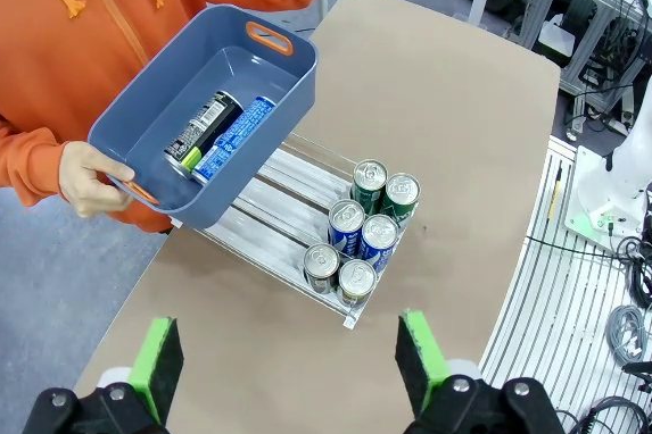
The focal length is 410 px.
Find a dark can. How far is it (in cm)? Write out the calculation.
Pixel: (217, 115)
Edge pixels: (174, 166), (232, 96)
Span in pixels = √((232 - 174)² + (166 - 96)²) = 91 px
Actual span ≈ 11.6 cm
Depth = focal length × actual span / span in pixels = 410 × 11.6 / 91 = 52.3 cm
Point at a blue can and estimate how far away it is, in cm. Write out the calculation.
Pixel: (380, 232)
Edge pixels: (362, 236), (393, 248)
Span in pixels = √((393 - 362)² + (248 - 236)²) = 33 px
Actual span ≈ 4.7 cm
Depth = focal length × actual span / span in pixels = 410 × 4.7 / 33 = 58.4 cm
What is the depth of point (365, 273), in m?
0.56
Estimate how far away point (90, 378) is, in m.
0.63
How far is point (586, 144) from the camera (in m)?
1.70
